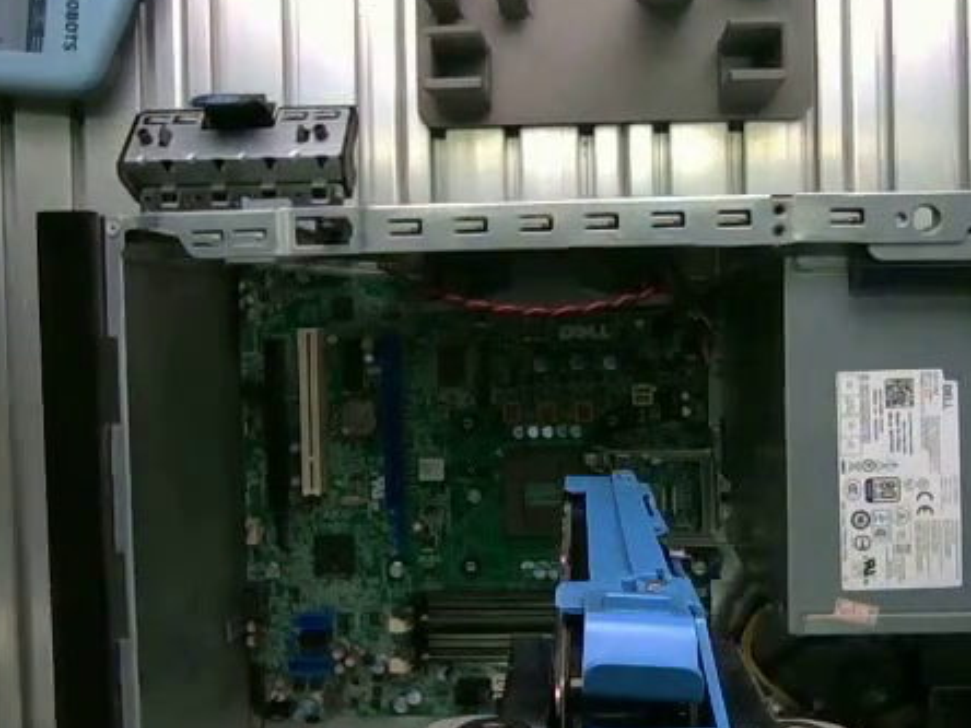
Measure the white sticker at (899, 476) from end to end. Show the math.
Physical size ≈ 7.7 cm
Opposite edges: (897, 370), (902, 589)
Size in the image = √((902 − 897)² + (589 − 370)²) = 219 px
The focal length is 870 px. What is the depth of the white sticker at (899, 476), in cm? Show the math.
Distance from the camera = focal length × physical size / size in the image = 870 × 7.7 / 219 = 30.6 cm
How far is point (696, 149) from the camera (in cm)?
45.6
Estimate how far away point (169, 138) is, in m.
0.333
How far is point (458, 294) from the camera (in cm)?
31.3
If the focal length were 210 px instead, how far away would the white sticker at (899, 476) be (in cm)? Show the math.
Distance from the camera = focal length × physical size / size in the image = 210 × 7.7 / 219 = 7.4 cm
